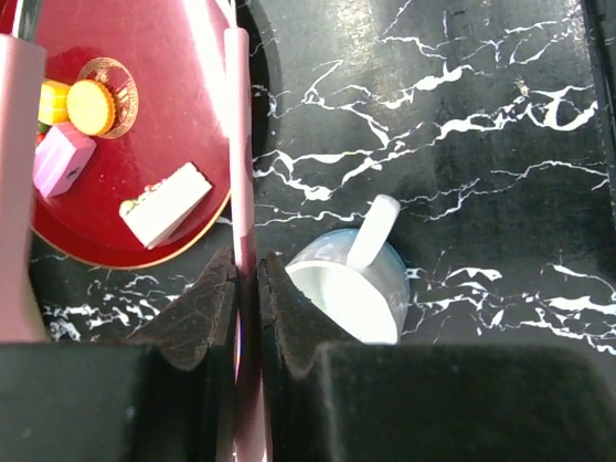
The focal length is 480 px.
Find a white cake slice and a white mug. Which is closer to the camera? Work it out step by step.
White cake slice: pixel (152, 213), depth ≈ 38.3 cm
White mug: pixel (348, 268), depth ≈ 27.8 cm
Comparison: 27.8 < 38.3
Answer: white mug
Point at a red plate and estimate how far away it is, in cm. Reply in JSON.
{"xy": [133, 24], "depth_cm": 39.3}
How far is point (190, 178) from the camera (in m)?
0.394
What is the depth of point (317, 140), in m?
0.357
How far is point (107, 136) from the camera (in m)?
0.429
